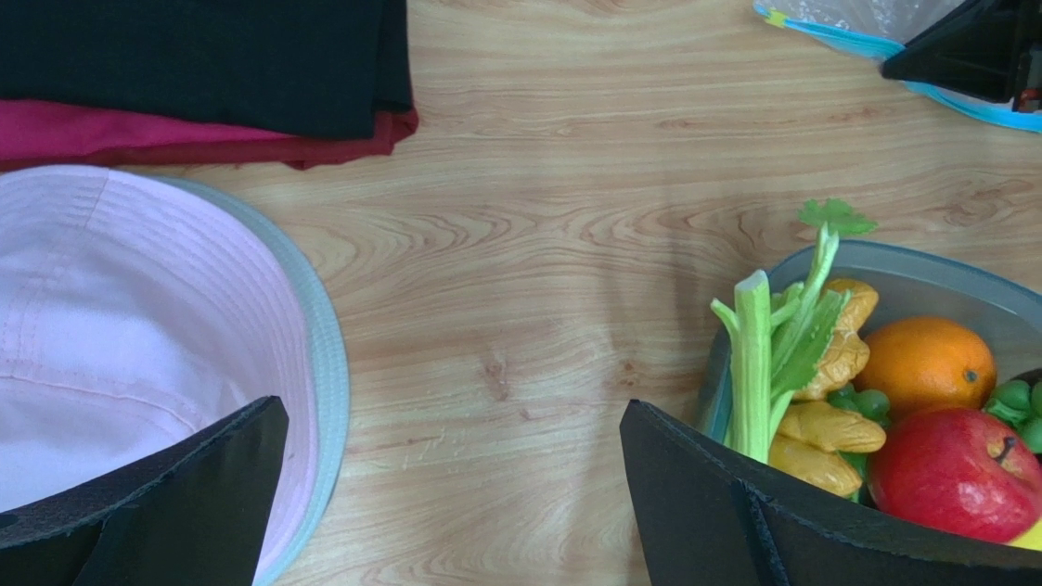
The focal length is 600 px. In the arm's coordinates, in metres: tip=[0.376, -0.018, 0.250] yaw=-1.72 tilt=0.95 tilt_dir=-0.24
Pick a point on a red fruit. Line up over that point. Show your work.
Red fruit: pixel (956, 472)
Where the gripper would land: (406, 394)
Gap right in the picture ≈ 0.283 m
Gap up in the picture ≈ -0.037 m
Picture right, in the arm's axes = (cos(yaw), sin(yaw)) = (cos(-1.72), sin(-1.72)) = (-0.149, -0.989)
Picture up, in the arm's axes = (-sin(yaw), cos(yaw)) = (0.989, -0.149)
Move = gap right · picture right + gap up · picture up = 0.283 · (-0.149, -0.989) + (-0.037) · (0.989, -0.149) = (-0.079, -0.274) m
Target = tip + move = (0.376, -0.018) + (-0.079, -0.274) = (0.297, -0.292) m
Distance to move = √((-0.079)² + (-0.274)²) = 0.285 m
Lined up to begin with (within 0.02 m)? 0.285 ≥ 0.02, so no
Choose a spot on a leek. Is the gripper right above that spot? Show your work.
Leek: pixel (754, 348)
Where the gripper would land: (406, 394)
Gap right in the picture ≈ 0.174 m
Gap up in the picture ≈ 0.026 m
Picture right, in the arm's axes = (cos(yaw), sin(yaw)) = (cos(-1.72), sin(-1.72)) = (-0.149, -0.989)
Picture up, in the arm's axes = (-sin(yaw), cos(yaw)) = (0.989, -0.149)
Move = gap right · picture right + gap up · picture up = 0.174 · (-0.149, -0.989) + 0.026 · (0.989, -0.149) = (0.000, -0.176) m
Target = tip + move = (0.376, -0.018) + (0.000, -0.176) = (0.376, -0.194) m
Distance to move = √(0.000² + (-0.176)²) = 0.176 m
Lined up (within 0.02 m)? 0.176 ≥ 0.02, so no
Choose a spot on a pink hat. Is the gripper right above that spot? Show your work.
Pink hat: pixel (65, 322)
Where the gripper would land: (406, 394)
Gap right in the picture ≈ -0.135 m
Gap up in the picture ≈ 0.028 m
Picture right, in the arm's axes = (cos(yaw), sin(yaw)) = (cos(-1.72), sin(-1.72)) = (-0.149, -0.989)
Picture up, in the arm's axes = (-sin(yaw), cos(yaw)) = (0.989, -0.149)
Move = gap right · picture right + gap up · picture up = -0.135 · (-0.149, -0.989) + 0.028 · (0.989, -0.149) = (0.048, 0.129) m
Target = tip + move = (0.376, -0.018) + (0.048, 0.129) = (0.424, 0.111) m
Distance to move = √(0.048² + 0.129²) = 0.138 m
Lined up (within 0.02 m)? 0.138 ≥ 0.02, so no
